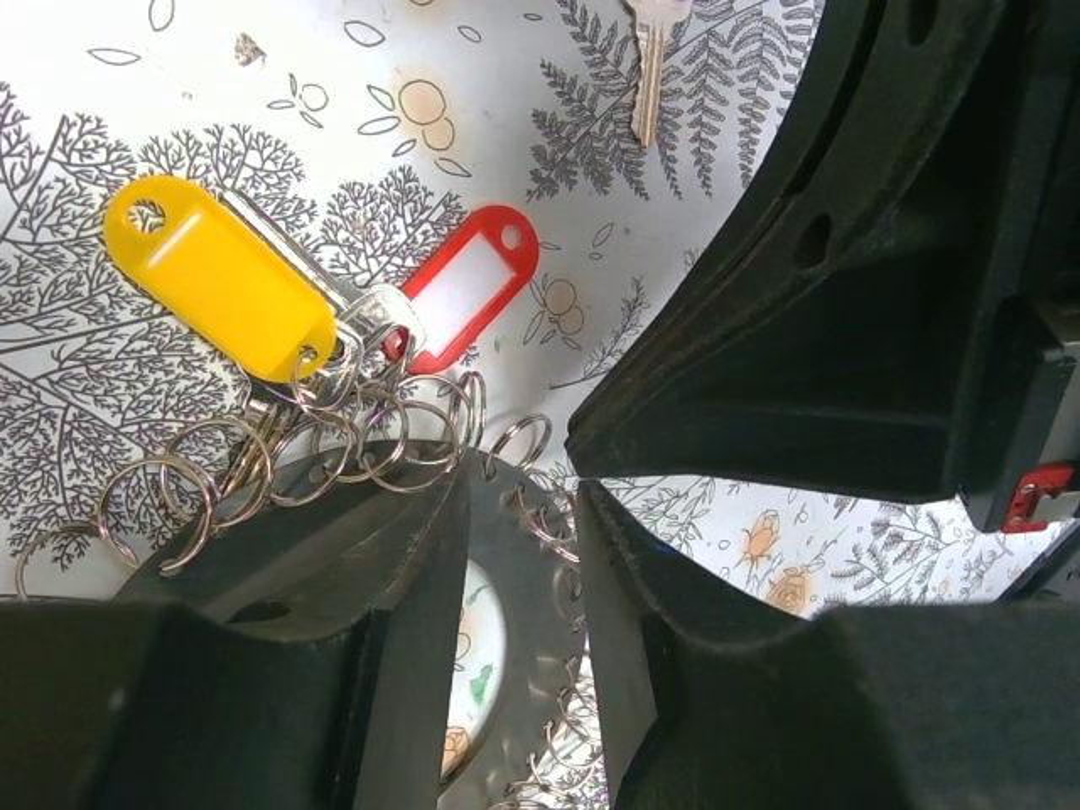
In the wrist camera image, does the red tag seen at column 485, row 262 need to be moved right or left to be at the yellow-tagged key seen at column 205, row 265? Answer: left
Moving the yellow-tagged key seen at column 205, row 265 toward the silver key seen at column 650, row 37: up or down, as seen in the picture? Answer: up
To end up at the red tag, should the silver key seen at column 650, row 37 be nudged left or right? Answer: left
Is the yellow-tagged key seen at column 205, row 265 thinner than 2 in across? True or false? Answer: true
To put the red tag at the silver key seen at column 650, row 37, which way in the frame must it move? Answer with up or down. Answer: up
